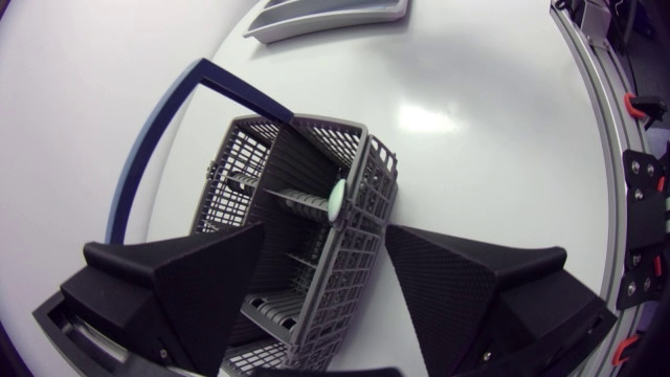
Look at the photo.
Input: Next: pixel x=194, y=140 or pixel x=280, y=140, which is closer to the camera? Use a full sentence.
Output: Weighing pixel x=194, y=140 against pixel x=280, y=140 for camera distance, the nearer is pixel x=280, y=140.
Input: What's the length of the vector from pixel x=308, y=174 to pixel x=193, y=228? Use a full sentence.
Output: The distance from pixel x=308, y=174 to pixel x=193, y=228 is 5.2 in.
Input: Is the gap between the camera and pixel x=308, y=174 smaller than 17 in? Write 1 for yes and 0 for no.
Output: 1
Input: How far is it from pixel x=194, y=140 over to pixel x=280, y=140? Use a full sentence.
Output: The estimated distance from pixel x=280, y=140 to pixel x=194, y=140 is 16.3 in.
